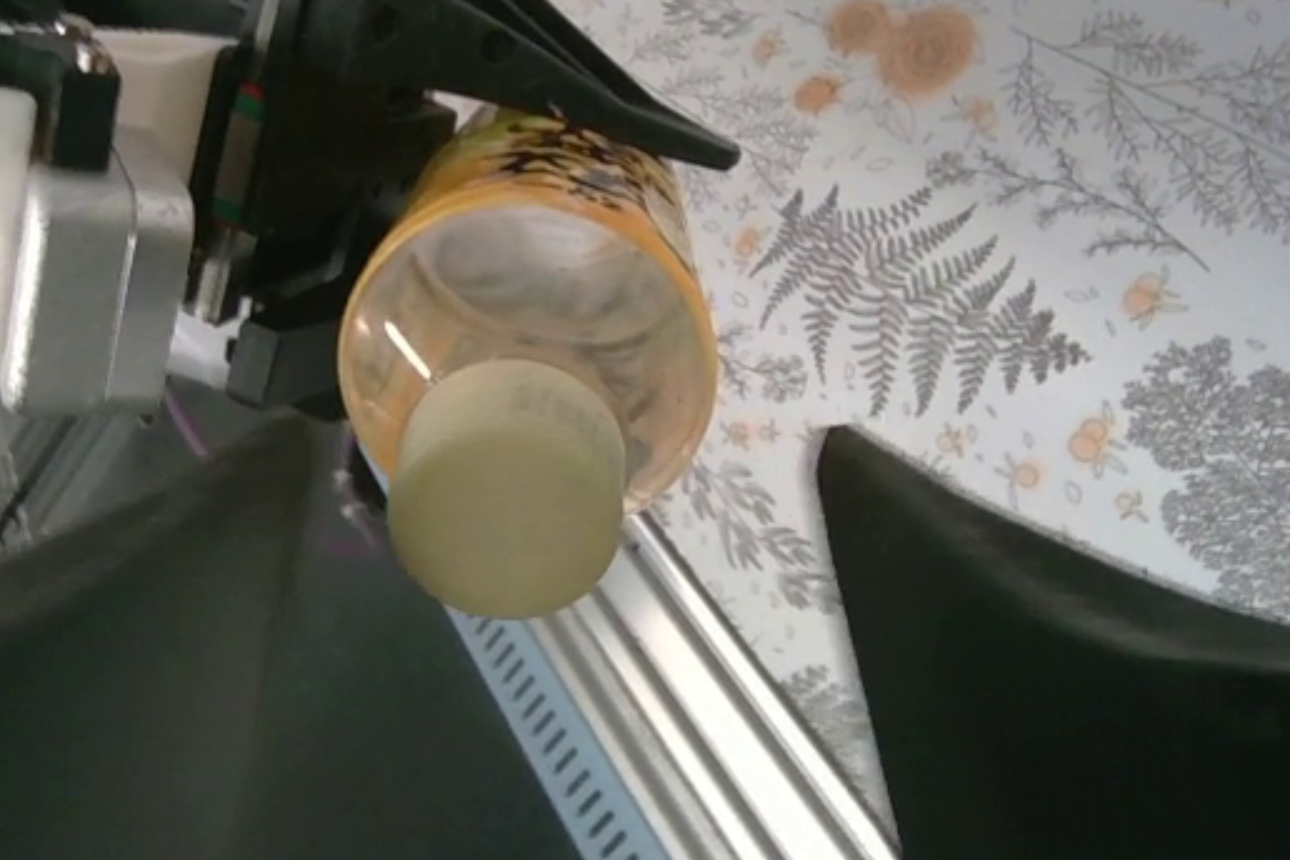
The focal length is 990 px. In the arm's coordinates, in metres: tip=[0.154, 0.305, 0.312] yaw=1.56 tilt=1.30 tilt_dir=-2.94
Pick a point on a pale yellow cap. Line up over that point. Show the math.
Pale yellow cap: pixel (508, 476)
Where the gripper would land: (560, 437)
Gap right in the picture ~ 0.014 m (measured in the arm's xy plane; from this camera angle, the point appears left of the landing spot)
Gap up in the picture ~ -0.012 m
Picture right, in the arm's axes = (cos(yaw), sin(yaw)) = (cos(1.56), sin(1.56)) = (0.011, 1.000)
Picture up, in the arm's axes = (-sin(yaw), cos(yaw)) = (-1.000, 0.011)
Move = gap right * picture right + gap up * picture up = 0.014 * (0.011, 1.000) + (-0.012) * (-1.000, 0.011) = (0.012, 0.014) m
Target = tip + move = (0.154, 0.305) + (0.012, 0.014) = (0.166, 0.319) m
Distance to move = sqrt(0.012**2 + 0.014**2) = 0.018 m
Lined up to begin with (within 0.02 m)? 0.018 < 0.02, so yes
